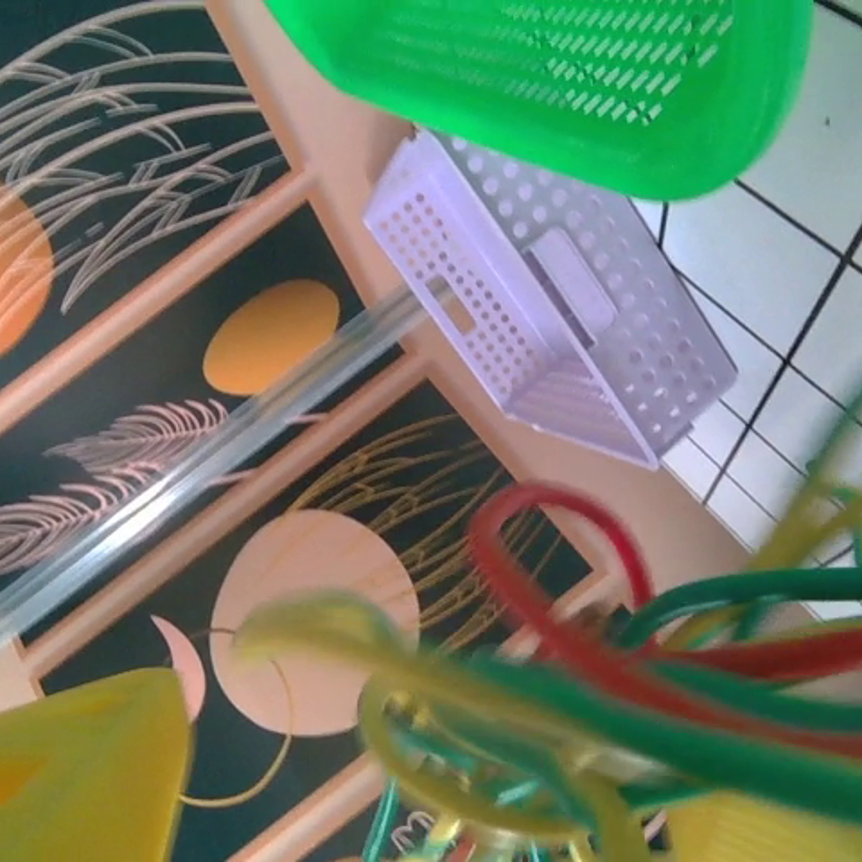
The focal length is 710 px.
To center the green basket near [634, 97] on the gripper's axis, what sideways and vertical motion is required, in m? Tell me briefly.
Go 0.073 metres to the right and 0.069 metres up.

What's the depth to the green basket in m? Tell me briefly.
0.227 metres, roughly.

